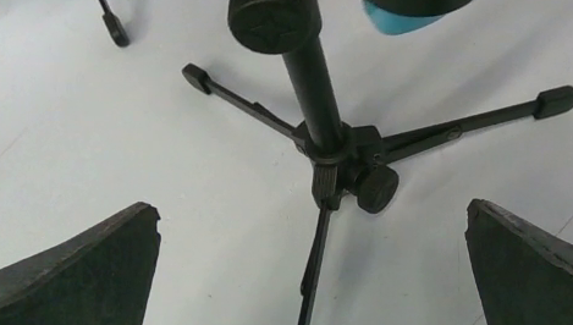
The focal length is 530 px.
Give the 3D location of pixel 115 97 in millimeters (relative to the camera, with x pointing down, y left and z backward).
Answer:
(-41, 107, -333)

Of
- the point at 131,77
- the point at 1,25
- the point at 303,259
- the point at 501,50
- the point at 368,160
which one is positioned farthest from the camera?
the point at 1,25

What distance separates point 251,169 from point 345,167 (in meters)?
0.077

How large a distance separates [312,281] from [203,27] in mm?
192

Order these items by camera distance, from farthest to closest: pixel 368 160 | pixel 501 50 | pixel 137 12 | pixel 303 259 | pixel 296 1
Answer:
pixel 137 12 → pixel 501 50 → pixel 303 259 → pixel 368 160 → pixel 296 1

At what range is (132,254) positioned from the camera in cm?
12.9

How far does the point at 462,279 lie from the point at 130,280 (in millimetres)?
155

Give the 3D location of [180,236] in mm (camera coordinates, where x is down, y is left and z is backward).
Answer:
(38, 54, -273)

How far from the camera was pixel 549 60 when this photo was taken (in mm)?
274

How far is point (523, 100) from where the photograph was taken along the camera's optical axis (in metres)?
0.266

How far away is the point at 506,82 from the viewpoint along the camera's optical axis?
0.274 meters

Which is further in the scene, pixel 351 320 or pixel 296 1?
pixel 351 320

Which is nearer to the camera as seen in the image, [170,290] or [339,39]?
[170,290]

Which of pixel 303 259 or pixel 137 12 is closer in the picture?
pixel 303 259

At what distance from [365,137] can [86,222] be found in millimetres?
164

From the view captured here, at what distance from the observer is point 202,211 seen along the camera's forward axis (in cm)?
27.7

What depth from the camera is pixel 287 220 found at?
26.3 centimetres

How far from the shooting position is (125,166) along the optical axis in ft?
0.997

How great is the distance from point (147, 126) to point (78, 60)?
0.086m

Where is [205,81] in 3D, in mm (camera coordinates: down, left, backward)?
(-48, 47, -314)

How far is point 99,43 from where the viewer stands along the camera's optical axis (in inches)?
14.28

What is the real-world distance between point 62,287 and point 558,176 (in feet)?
0.736

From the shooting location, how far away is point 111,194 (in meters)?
0.296
